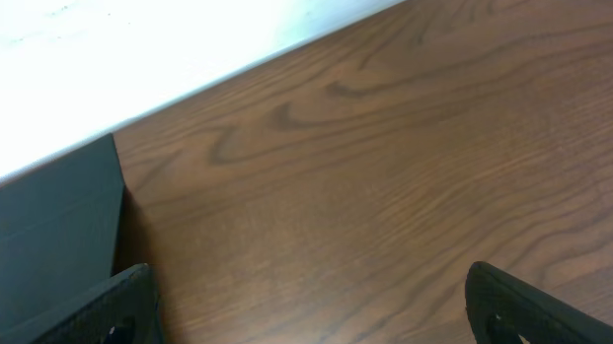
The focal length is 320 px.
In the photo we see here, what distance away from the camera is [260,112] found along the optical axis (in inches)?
15.62

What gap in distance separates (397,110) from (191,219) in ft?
0.902

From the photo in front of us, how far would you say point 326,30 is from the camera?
16.02 inches

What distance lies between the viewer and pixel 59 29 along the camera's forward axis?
0.988 ft

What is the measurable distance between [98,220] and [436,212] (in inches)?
15.42

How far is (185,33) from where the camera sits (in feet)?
1.151

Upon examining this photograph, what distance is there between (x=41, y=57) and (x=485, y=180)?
1.550ft

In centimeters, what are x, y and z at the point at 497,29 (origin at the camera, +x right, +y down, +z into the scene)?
(21.9, -16.4, 36.4)

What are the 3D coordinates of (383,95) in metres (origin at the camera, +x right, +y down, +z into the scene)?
(0.090, -0.090, 0.372)

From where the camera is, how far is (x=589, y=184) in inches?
12.40

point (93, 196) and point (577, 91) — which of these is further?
point (93, 196)

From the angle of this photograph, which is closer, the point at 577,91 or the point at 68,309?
the point at 68,309

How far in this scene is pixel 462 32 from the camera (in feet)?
1.215

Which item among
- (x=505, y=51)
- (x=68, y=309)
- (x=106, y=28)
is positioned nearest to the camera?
(x=68, y=309)

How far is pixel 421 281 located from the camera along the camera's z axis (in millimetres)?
326

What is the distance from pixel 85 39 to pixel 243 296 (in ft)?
1.029

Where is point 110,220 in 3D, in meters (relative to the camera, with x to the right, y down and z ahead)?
(-0.233, 0.057, 0.377)

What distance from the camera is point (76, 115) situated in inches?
15.86

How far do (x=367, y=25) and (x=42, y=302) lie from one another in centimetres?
48.0

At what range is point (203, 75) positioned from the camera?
412mm

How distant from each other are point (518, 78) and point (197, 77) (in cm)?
37.9

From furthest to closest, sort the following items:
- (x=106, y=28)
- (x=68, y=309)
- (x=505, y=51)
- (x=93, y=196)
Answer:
(x=93, y=196) > (x=505, y=51) > (x=106, y=28) > (x=68, y=309)

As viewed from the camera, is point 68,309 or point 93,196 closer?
point 68,309
